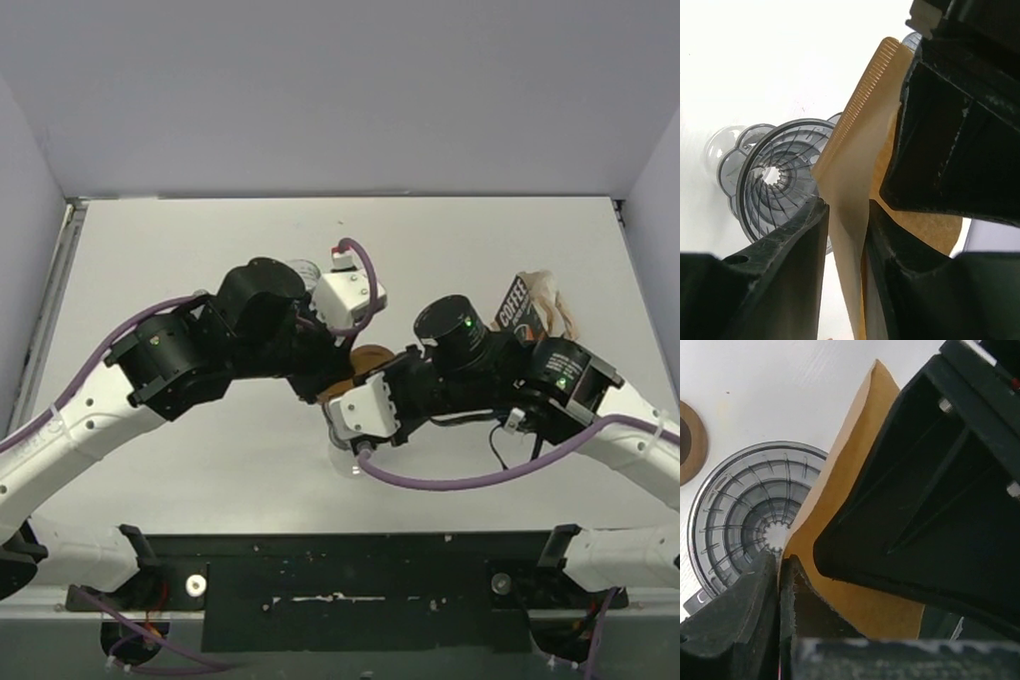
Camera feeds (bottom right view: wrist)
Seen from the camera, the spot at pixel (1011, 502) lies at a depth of 103 mm.
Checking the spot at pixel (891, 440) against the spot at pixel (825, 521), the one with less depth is the spot at pixel (891, 440).
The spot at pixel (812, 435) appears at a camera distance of 454 mm.
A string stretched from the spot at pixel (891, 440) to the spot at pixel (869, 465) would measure 11 mm.
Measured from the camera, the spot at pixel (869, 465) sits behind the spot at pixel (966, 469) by 21 mm.
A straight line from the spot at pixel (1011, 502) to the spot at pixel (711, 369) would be 414 mm long.
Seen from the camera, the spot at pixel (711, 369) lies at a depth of 439 mm.
